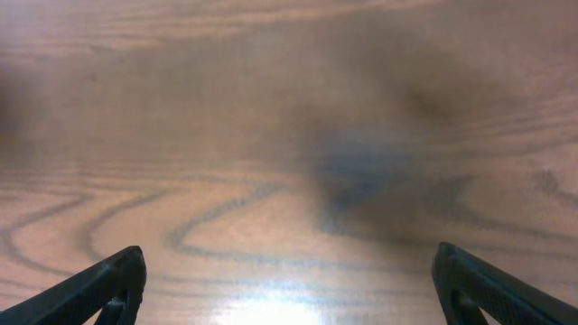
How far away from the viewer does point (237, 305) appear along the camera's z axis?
0.24m

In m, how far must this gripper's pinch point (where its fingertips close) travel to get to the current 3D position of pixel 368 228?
0.16

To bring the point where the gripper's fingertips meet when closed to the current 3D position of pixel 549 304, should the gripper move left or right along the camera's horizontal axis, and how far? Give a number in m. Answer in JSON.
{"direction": "right", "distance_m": 0.056}

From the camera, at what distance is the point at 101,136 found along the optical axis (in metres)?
0.31

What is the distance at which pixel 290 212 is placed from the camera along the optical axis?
0.828 ft

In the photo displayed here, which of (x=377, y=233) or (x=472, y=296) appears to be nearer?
(x=472, y=296)

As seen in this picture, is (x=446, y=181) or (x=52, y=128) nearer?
(x=446, y=181)

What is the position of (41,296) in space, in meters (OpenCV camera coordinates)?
(-0.052, 0.029, 0.061)

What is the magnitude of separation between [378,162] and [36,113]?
1.274 feet

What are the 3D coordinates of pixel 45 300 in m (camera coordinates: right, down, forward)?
(-0.050, 0.029, 0.060)

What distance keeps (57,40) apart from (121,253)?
42.1cm

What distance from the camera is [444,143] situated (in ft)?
0.81

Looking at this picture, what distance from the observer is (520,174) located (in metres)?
0.23

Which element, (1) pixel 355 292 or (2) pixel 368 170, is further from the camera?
(2) pixel 368 170

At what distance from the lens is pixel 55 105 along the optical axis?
1.115 ft

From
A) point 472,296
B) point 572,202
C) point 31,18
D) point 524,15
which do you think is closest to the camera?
point 472,296

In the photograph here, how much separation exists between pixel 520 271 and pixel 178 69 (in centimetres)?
35.9

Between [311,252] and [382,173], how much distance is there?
89 mm

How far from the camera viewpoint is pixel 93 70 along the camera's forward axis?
34.5 centimetres

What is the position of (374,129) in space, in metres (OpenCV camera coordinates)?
(0.078, -0.028, 0.261)

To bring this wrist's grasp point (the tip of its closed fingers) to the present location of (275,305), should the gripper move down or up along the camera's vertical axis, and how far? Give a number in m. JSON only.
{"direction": "down", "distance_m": 0.080}

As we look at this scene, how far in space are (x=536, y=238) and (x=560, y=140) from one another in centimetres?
8.3

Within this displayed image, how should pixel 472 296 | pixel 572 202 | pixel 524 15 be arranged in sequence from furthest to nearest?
pixel 524 15, pixel 572 202, pixel 472 296

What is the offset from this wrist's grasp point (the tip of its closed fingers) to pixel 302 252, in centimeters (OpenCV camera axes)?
(1.4, 4.0, 14.6)

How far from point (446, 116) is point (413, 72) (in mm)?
51

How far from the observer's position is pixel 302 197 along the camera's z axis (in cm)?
25.4

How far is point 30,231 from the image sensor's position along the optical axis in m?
0.29
